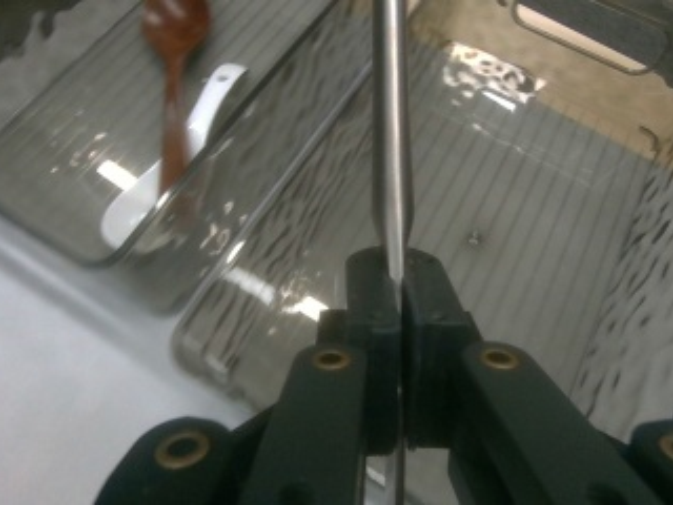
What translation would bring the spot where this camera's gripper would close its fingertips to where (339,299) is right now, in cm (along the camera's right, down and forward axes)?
(-1.0, 1.7, 11.9)

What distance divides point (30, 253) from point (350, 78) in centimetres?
19.6

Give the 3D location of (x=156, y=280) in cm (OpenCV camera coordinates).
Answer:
(-7.3, 1.2, 18.8)

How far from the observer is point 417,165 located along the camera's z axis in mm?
261

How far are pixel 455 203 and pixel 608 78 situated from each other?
122 millimetres

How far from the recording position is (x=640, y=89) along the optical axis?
26.0cm

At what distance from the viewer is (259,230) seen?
0.17 metres

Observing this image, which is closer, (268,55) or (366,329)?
(366,329)

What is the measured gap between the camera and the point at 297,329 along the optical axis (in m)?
0.22

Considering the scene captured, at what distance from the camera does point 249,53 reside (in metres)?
0.28

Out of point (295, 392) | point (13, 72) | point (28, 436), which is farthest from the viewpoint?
point (13, 72)

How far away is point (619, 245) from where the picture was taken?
24.8cm

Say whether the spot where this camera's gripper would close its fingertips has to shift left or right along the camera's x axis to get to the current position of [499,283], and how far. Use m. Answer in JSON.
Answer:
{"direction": "right", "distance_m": 0.074}

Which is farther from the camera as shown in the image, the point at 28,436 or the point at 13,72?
the point at 13,72

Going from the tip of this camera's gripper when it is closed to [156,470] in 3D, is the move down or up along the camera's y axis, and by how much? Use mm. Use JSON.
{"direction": "down", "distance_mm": 18}

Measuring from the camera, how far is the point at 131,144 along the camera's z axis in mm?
260

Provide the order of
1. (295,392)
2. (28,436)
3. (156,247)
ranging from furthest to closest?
(28,436), (156,247), (295,392)

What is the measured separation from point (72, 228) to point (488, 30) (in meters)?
0.27

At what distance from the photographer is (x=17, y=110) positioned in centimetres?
26.3

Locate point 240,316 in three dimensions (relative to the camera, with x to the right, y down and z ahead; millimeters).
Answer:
(-40, 27, 192)

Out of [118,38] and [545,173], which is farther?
[118,38]

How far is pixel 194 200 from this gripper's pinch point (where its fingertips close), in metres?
0.10

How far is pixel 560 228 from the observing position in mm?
250

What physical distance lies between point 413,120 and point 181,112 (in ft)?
0.45

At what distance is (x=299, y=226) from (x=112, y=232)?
0.09 meters

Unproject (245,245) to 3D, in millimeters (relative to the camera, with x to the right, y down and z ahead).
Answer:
(-32, -3, 160)
